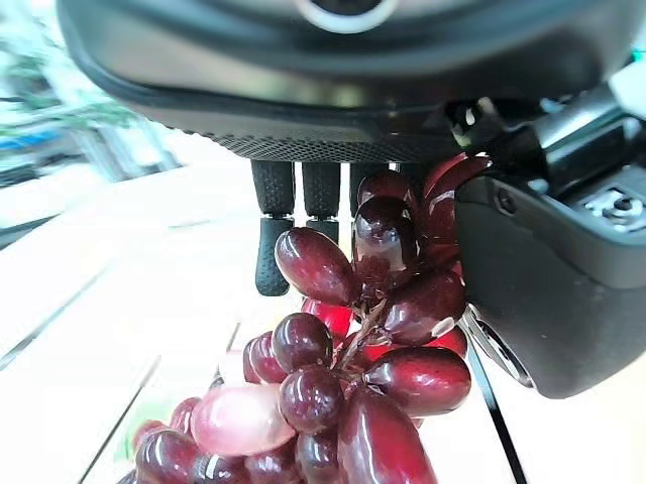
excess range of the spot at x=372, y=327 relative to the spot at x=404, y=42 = 52mm
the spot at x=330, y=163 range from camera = 126mm
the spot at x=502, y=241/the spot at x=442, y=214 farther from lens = the spot at x=442, y=214
